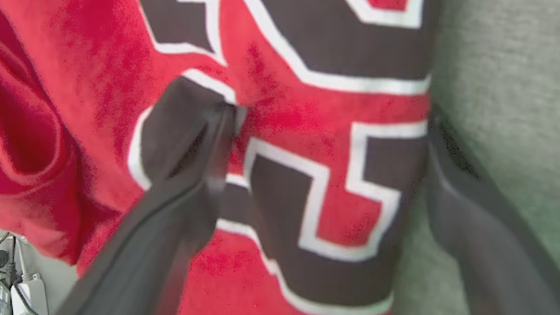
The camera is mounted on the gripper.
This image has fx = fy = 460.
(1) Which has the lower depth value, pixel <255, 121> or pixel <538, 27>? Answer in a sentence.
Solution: Pretty sure it's pixel <538, 27>.
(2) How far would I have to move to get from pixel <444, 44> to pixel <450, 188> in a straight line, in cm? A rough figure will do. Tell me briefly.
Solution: Straight line: 3 cm.
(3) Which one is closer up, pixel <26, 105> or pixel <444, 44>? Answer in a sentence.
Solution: It's pixel <444, 44>.
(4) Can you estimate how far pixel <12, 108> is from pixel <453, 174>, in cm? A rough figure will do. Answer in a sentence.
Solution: I'd say 14 cm.
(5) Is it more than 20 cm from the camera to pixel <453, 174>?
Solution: No
